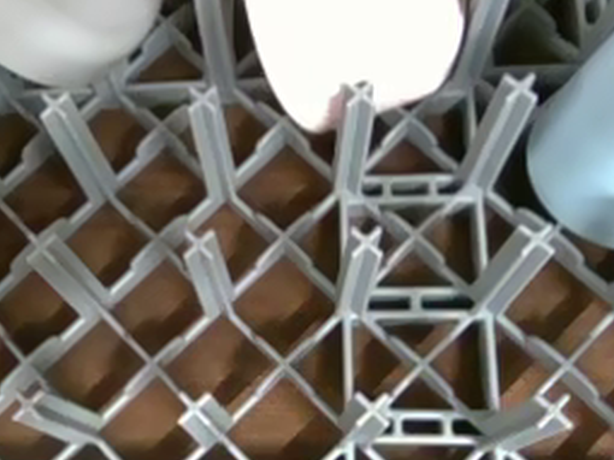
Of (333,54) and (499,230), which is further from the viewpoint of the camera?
(499,230)

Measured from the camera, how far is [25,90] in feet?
1.192

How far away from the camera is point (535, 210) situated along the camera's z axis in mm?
349

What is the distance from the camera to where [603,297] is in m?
0.330

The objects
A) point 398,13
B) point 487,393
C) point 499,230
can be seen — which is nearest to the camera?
point 398,13

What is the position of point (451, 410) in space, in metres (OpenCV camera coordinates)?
(0.054, 0.070, 0.311)

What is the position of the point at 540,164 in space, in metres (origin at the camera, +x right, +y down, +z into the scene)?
(0.088, -0.024, 0.323)

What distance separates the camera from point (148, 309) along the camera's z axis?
0.341 metres

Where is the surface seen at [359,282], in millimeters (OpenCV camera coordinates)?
(18, 19, 284)

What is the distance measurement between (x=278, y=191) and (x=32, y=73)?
0.125 metres

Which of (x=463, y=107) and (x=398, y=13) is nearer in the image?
(x=398, y=13)

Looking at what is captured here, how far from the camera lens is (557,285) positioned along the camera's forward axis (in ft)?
1.130

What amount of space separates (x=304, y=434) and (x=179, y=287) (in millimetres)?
84

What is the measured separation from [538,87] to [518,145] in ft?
0.098

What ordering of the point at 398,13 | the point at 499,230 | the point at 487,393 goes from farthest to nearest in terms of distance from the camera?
1. the point at 499,230
2. the point at 487,393
3. the point at 398,13

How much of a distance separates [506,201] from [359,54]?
0.114 metres

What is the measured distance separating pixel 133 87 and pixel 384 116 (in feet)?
0.376

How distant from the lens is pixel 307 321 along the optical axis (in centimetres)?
34.1

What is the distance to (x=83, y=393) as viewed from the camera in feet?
1.076

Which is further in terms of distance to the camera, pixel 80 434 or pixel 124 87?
pixel 124 87

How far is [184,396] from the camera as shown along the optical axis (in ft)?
1.004

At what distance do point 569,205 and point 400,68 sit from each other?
8.9 centimetres

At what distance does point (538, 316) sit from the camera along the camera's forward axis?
1.118 feet
